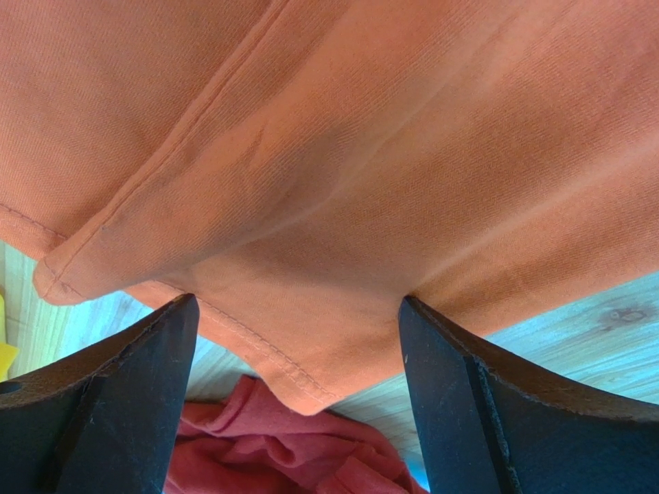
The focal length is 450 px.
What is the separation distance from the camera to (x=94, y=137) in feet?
0.376

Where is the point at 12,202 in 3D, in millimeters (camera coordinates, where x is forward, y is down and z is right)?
(132, -14, -99)

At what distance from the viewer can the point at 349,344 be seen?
0.166m

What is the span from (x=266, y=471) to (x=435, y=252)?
189 millimetres

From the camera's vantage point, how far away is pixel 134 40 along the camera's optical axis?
95 mm

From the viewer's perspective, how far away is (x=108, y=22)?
92 mm

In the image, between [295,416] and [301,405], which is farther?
[295,416]

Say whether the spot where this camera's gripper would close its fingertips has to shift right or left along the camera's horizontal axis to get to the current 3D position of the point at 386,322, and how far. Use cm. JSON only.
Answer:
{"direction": "right", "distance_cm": 3.0}

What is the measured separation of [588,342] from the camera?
157 mm

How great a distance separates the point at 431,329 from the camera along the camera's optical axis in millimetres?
115

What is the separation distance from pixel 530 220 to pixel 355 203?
0.046 m

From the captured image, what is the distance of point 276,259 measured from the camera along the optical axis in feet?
0.461

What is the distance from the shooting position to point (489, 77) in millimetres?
94

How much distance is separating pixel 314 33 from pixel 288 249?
64 millimetres

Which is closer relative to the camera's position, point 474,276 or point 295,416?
point 474,276

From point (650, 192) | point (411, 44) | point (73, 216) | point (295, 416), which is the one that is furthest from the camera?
point (295, 416)

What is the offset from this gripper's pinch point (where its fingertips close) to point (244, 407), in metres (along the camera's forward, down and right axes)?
(0.054, 0.054, -0.029)

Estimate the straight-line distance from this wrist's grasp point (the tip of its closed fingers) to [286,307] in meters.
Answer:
0.011

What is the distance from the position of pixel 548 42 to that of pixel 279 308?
11.1 cm

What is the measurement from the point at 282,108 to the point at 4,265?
0.142 metres

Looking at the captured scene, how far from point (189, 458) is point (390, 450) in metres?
0.112

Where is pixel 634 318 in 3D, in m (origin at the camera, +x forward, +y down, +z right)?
(0.143, 0.022, 0.095)

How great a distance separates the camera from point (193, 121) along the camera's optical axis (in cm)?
10.7

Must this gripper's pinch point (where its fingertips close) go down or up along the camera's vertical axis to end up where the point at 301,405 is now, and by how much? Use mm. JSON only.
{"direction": "down", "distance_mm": 46}

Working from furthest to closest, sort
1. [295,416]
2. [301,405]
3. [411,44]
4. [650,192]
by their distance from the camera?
[295,416] → [301,405] → [650,192] → [411,44]

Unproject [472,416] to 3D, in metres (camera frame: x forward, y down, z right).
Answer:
(0.087, 0.033, 0.028)
